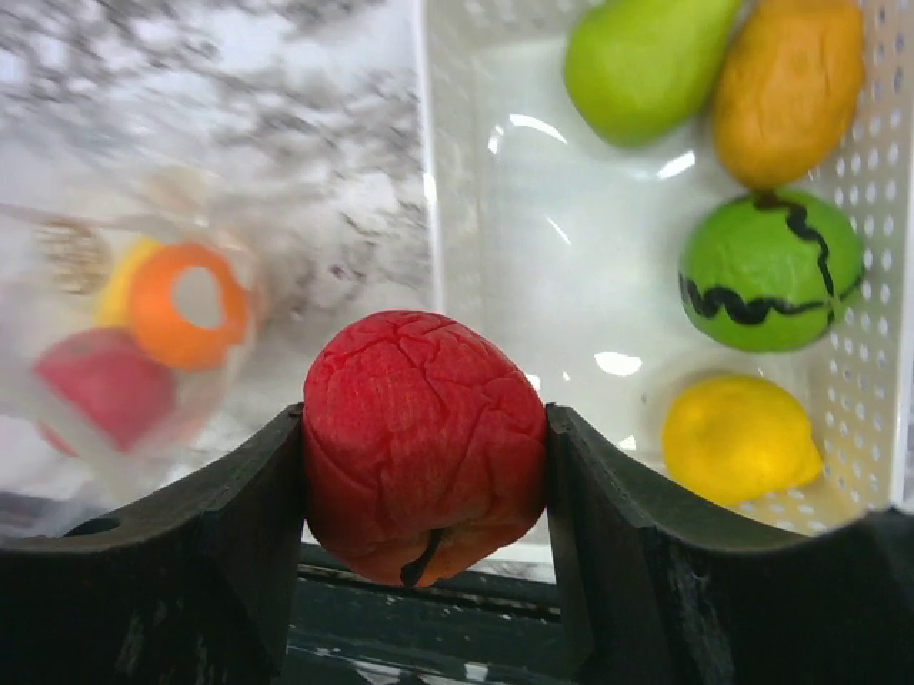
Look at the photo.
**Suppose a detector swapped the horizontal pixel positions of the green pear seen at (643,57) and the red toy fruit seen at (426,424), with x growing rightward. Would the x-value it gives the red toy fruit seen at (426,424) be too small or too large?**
Too large.

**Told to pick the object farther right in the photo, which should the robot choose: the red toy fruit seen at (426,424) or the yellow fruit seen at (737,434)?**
The yellow fruit.

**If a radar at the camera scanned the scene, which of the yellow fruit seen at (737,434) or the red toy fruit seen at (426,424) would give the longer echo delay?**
The yellow fruit.

